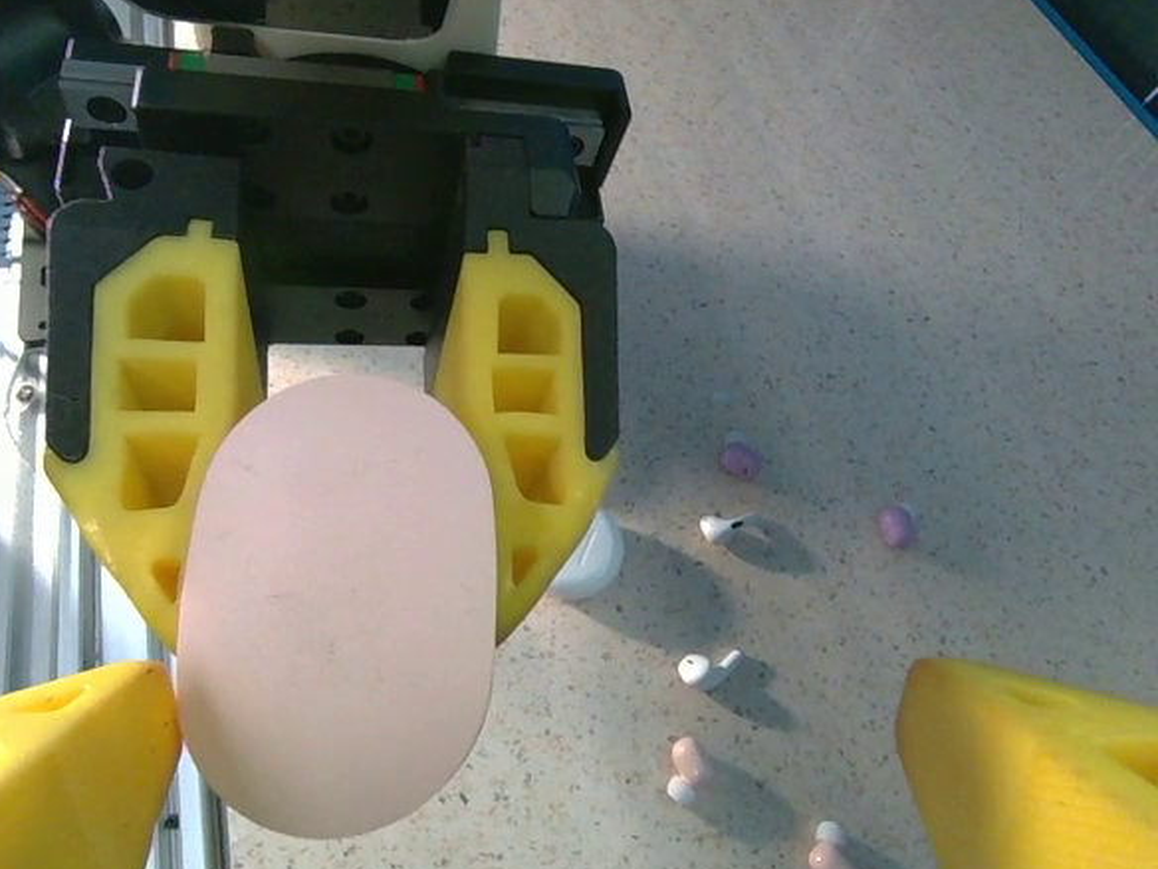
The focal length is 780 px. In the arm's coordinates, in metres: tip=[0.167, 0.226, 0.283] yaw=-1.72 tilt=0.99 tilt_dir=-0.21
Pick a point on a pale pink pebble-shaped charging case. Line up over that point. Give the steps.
Pale pink pebble-shaped charging case: at (336, 604)
Where the gripper would land: (474, 819)
Offset right in the picture ≈ -0.026 m
Offset up in the picture ≈ 0.011 m
Picture right, in the arm's axes = (cos(yaw), sin(yaw)) = (cos(-1.72), sin(-1.72)) = (-0.149, -0.989)
Picture up, in the arm's axes = (-sin(yaw), cos(yaw)) = (0.989, -0.149)
Move = offset right × picture right + offset up × picture up = -0.026 × (-0.149, -0.989) + 0.011 × (0.989, -0.149) = (0.015, 0.024) m
New position = tip + move = (0.167, 0.226) + (0.015, 0.024) = (0.182, 0.250) m
Distance to move = √(0.015² + 0.024²) = 0.028 m
Lined up before the move (within 0.02 m)? 0.028 ≥ 0.02, so no
